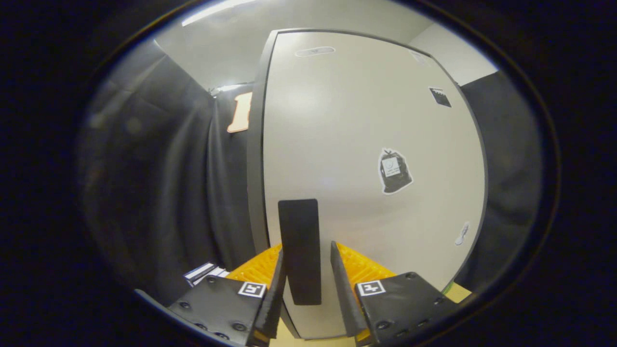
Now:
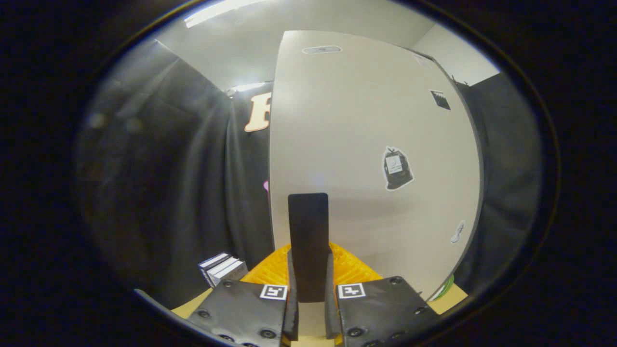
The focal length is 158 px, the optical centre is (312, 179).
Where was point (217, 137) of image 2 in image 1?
[198, 139]
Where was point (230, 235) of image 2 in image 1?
[215, 243]
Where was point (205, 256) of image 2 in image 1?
[190, 265]
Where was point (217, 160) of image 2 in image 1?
[199, 163]
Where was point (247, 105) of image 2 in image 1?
[231, 105]
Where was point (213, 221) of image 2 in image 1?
[196, 228]
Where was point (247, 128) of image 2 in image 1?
[229, 129]
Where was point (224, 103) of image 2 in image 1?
[207, 102]
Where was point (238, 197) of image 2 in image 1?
[220, 202]
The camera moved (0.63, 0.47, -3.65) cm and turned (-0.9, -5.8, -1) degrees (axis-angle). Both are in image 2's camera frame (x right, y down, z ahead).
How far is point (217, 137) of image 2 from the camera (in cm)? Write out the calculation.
Match in image 1: (198, 139)
Lens distortion: too large to triangulate
Depth ~ 79.2 cm
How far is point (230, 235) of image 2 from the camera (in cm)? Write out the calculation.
Match in image 1: (215, 243)
Lens distortion: too large to triangulate
Depth ~ 79.7 cm
